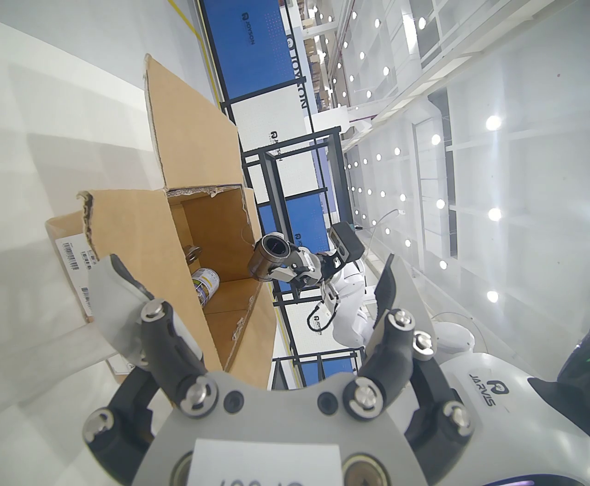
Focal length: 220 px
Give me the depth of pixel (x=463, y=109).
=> 3.74 metres
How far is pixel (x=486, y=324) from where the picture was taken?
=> 4.14 metres
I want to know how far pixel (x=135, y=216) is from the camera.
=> 0.18 metres
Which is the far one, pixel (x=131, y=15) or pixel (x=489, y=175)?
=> Pixel (x=489, y=175)
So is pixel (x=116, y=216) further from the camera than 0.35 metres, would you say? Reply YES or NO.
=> NO
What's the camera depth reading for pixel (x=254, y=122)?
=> 2.92 metres
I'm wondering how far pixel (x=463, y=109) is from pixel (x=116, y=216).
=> 5.53 metres
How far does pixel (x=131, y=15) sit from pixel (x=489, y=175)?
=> 5.17 metres
